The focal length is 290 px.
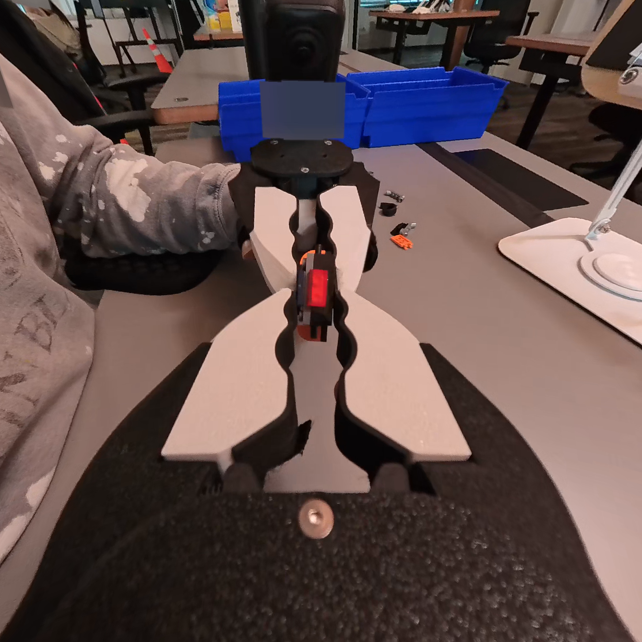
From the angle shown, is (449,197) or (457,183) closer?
(449,197)

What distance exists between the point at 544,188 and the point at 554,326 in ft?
1.10

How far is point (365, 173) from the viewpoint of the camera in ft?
0.67

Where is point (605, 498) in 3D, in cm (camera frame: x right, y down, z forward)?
(18.5, 11.4, 19.8)

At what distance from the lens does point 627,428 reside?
22.8 centimetres

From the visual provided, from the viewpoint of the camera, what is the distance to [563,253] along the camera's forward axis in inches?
14.36

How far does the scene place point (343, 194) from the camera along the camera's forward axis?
0.19 metres

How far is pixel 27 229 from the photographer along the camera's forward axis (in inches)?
8.98

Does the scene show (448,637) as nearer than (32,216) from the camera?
Yes

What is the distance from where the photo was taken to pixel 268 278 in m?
0.16

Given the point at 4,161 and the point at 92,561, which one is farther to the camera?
the point at 4,161

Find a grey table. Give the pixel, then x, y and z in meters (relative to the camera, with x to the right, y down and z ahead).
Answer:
(459, 302), at (0.149, -0.021, 0.317)

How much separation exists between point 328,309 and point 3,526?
0.24 meters

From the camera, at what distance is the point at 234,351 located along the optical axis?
0.09 metres

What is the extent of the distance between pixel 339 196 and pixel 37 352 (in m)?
0.24

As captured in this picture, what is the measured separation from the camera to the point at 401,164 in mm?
568

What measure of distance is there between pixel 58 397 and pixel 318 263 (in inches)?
9.19

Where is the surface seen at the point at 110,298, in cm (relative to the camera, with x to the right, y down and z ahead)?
(-23.7, -2.7, 32.7)
